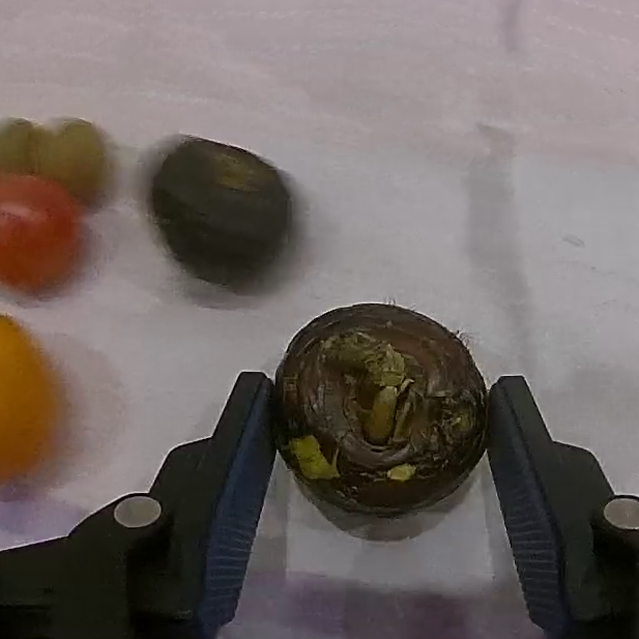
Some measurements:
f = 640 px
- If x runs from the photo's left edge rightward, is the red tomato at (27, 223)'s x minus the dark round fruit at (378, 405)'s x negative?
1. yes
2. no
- 1
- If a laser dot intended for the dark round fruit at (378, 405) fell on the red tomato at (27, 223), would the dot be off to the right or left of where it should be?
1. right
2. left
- 2
